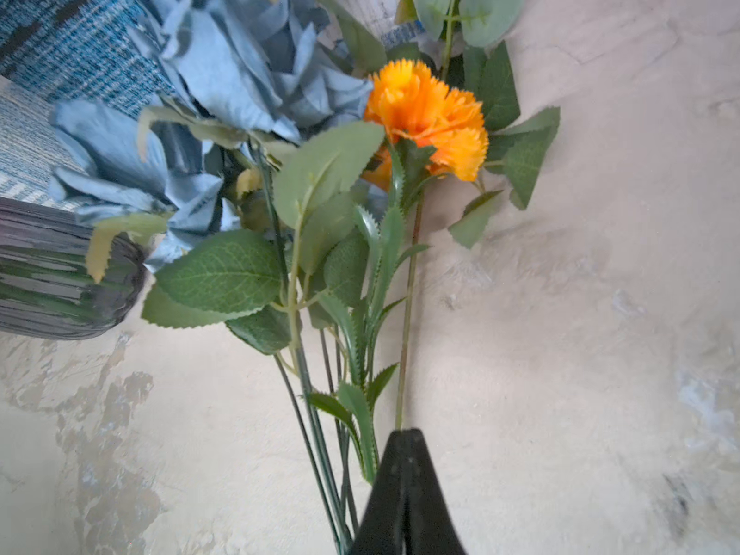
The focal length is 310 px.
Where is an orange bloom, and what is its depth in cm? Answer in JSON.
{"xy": [427, 112], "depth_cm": 15.0}
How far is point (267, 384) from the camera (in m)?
0.215
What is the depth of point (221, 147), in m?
0.151
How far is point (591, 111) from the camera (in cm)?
17.9
